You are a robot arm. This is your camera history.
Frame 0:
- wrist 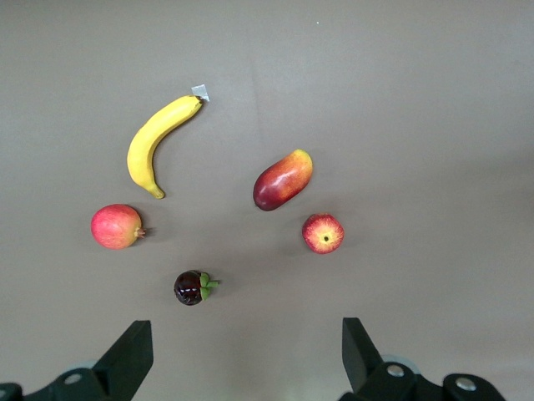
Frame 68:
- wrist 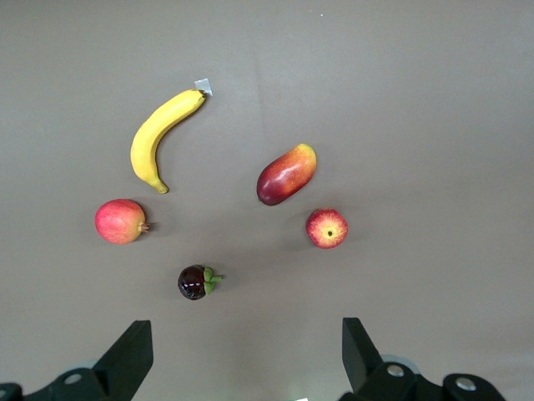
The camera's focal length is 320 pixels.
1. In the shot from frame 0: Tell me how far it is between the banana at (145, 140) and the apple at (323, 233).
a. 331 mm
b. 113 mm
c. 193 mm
a
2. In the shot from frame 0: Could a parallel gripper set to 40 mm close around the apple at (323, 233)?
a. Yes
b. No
b
